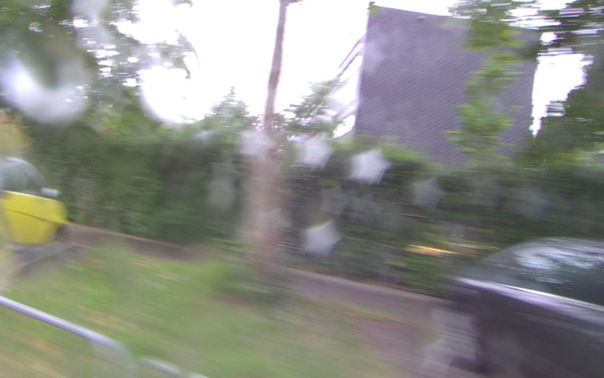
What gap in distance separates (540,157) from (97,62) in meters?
12.4

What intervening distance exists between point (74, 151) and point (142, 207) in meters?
3.05

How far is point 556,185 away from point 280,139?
430 cm

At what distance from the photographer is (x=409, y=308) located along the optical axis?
7326 millimetres

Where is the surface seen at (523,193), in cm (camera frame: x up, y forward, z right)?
(-7, 794, 332)

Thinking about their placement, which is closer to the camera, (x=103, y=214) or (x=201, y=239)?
(x=201, y=239)

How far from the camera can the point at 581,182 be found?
24.9ft

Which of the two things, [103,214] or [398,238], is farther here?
[103,214]

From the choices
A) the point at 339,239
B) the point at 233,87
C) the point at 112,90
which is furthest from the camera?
the point at 233,87

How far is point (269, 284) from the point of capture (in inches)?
243

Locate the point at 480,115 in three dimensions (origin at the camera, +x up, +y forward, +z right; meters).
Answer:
(2.21, 16.64, 5.62)

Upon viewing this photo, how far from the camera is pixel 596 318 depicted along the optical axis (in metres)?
3.17

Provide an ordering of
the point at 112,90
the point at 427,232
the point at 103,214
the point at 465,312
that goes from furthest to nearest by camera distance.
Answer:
the point at 112,90, the point at 103,214, the point at 427,232, the point at 465,312

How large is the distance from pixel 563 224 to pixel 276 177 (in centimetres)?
439

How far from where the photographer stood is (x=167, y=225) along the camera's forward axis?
11.4 m

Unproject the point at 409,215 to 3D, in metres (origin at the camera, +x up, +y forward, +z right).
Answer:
(-0.49, 9.88, 2.02)

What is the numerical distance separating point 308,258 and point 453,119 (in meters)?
23.3

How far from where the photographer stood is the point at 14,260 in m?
7.52

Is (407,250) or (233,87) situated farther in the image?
(233,87)

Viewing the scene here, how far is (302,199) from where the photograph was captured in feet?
32.8

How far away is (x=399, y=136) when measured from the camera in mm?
30489

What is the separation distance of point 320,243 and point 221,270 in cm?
413

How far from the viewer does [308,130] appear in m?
19.5
